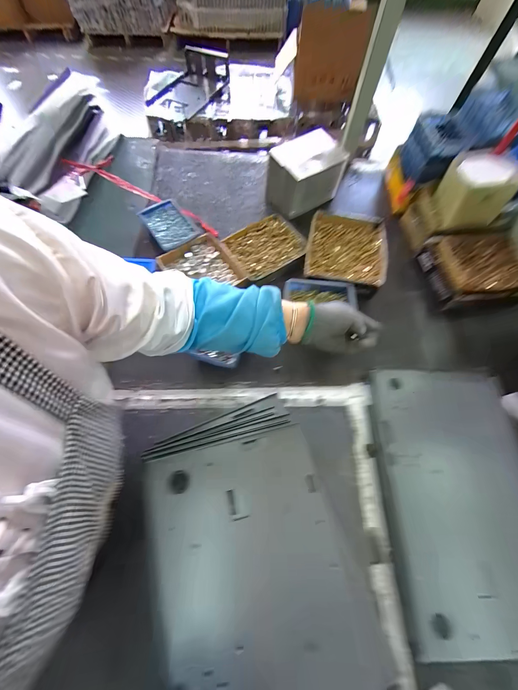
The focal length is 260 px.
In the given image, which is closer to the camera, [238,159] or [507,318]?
[507,318]

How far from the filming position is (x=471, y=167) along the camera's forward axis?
55.9 cm

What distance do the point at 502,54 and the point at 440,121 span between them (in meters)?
1.287

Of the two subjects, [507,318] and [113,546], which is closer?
[113,546]

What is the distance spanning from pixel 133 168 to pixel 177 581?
1039 mm

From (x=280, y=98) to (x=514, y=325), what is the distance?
1.259 metres

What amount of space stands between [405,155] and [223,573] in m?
1.027

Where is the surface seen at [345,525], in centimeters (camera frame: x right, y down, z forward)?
(15.0, 31.4, 44.7)

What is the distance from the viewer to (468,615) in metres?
0.378

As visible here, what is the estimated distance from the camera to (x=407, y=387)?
506 mm

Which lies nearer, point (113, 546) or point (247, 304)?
point (247, 304)

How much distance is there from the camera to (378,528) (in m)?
0.430

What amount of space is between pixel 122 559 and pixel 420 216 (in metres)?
0.997

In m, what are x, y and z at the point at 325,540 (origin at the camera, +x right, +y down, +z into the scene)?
(0.116, 0.341, 0.448)

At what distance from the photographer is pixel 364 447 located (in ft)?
1.564

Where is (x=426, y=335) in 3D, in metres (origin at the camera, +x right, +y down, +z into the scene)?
(0.393, -0.022, 0.605)

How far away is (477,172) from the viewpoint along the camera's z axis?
0.557 m

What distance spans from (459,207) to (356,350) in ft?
1.367

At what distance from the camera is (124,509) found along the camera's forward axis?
0.488 meters

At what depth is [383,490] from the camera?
0.451 meters

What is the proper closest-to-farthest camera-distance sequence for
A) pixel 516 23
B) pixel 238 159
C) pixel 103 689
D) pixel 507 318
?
1. pixel 103 689
2. pixel 507 318
3. pixel 238 159
4. pixel 516 23

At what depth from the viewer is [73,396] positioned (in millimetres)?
221

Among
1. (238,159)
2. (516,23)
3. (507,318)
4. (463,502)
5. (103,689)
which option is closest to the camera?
(103,689)
